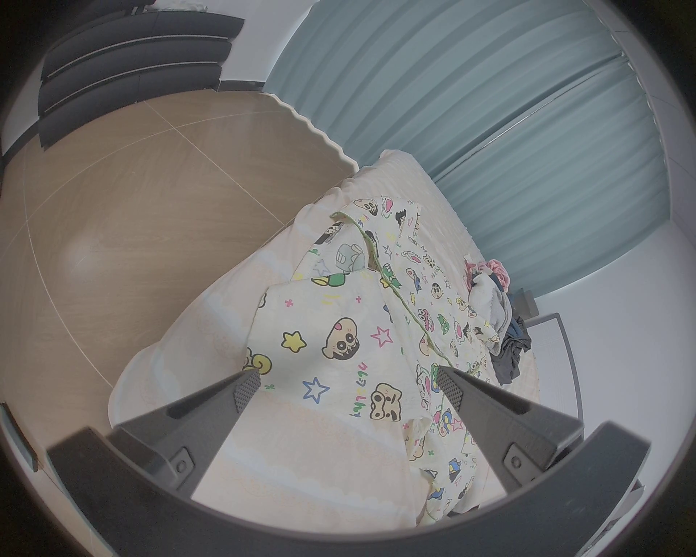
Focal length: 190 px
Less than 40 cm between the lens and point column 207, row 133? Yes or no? no
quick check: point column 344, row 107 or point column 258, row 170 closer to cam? point column 258, row 170
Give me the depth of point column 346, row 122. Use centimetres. ~121.3 cm
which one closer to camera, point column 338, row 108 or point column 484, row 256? point column 338, row 108
